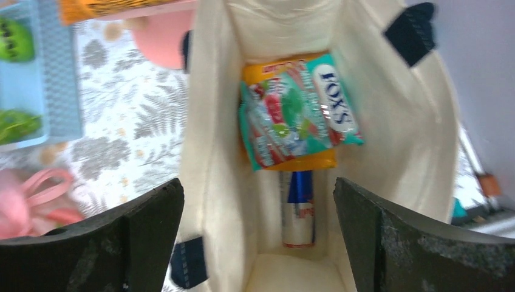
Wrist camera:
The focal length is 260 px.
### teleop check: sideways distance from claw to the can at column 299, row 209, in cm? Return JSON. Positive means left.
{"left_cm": -7}

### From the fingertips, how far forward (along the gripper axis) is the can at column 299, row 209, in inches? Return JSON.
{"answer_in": 5}

